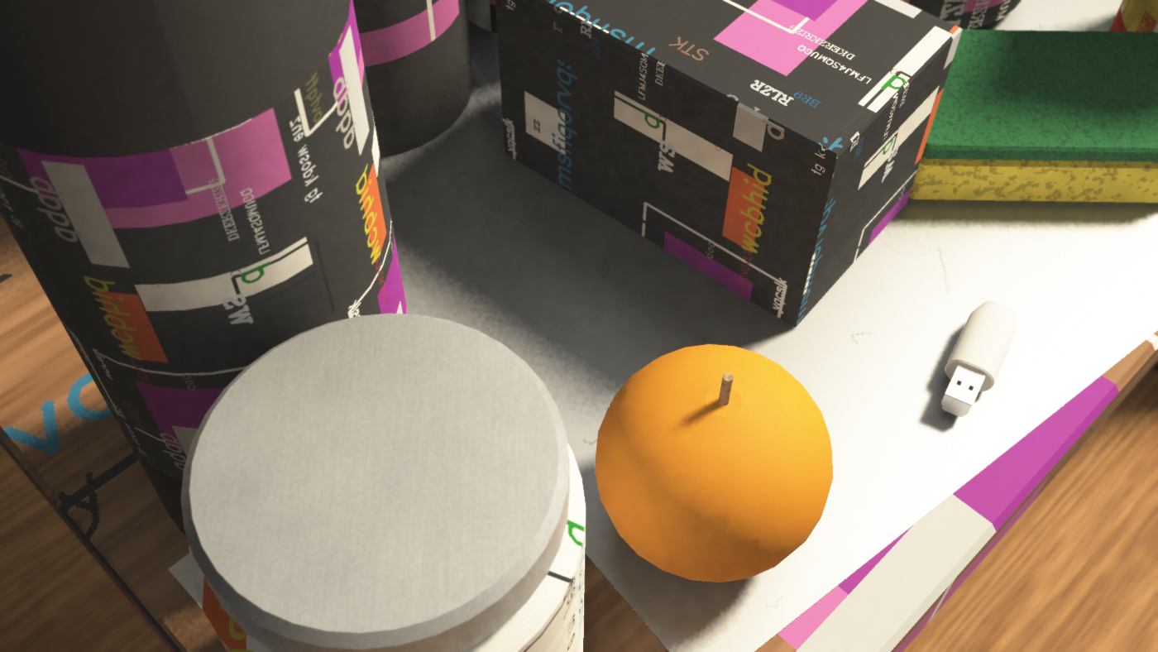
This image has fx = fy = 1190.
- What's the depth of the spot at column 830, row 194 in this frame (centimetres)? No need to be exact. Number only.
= 32
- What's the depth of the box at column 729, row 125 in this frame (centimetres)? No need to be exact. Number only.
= 32
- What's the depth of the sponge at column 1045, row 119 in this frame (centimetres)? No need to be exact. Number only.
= 38
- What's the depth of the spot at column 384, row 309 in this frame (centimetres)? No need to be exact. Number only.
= 27
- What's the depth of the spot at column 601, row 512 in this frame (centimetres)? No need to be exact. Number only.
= 32
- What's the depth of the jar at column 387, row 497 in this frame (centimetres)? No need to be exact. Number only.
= 21
